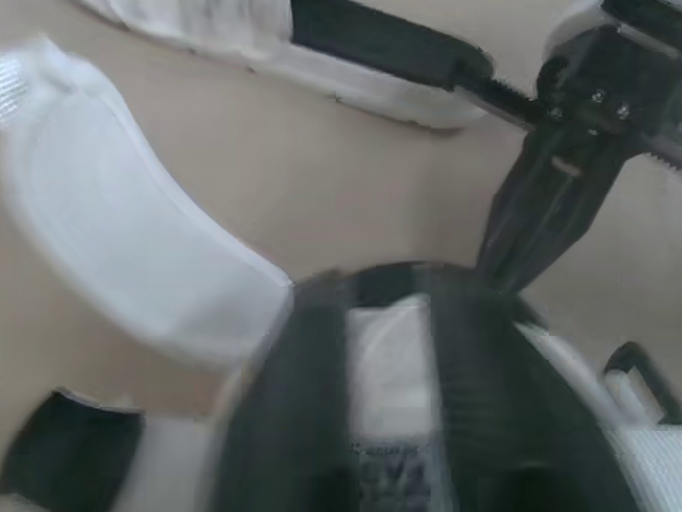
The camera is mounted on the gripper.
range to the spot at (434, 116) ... 32.5 cm.
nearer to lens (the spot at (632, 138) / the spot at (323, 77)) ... The spot at (632, 138).
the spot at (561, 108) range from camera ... 22.0 cm.
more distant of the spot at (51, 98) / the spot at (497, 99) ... The spot at (497, 99).
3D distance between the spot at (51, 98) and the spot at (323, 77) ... 20.5 cm.
